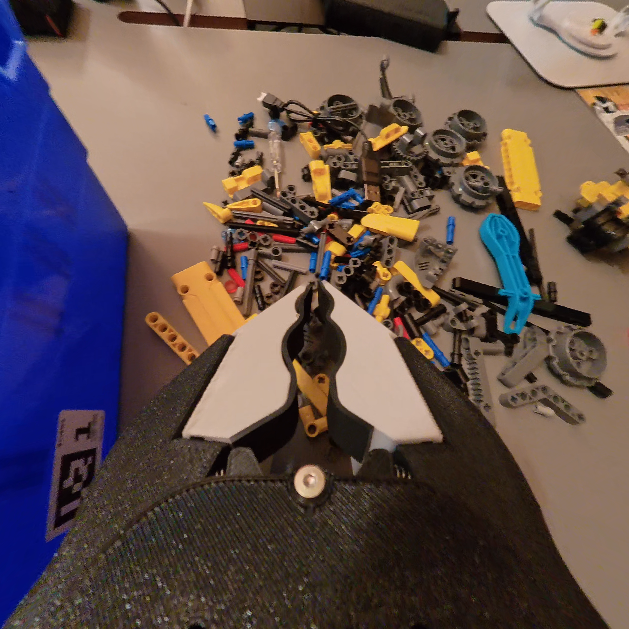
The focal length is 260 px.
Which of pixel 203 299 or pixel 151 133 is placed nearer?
pixel 203 299

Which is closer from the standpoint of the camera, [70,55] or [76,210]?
[76,210]

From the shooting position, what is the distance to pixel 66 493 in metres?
0.094

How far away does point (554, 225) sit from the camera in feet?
0.736

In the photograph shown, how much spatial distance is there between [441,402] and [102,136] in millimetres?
277

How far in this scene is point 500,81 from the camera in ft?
0.948

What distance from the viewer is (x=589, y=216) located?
20.5cm

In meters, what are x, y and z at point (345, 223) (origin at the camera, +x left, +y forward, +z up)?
(-0.022, 0.187, 0.064)

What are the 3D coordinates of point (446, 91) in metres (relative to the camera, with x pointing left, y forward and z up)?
(-0.135, 0.270, 0.229)

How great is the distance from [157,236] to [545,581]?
0.215 metres

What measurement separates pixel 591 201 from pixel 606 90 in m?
0.250

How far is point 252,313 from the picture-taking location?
0.164 metres

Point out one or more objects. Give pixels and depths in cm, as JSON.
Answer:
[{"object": "thin dark axle", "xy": [321, 253], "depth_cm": 17.4}, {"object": "grey table", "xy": [153, 136], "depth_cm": 20.2}]

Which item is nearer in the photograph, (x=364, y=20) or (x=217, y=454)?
(x=217, y=454)

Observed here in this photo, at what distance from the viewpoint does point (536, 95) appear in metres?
0.288

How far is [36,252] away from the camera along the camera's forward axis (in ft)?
0.289

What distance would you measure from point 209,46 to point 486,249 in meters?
0.309

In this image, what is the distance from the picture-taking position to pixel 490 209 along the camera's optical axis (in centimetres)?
22.2
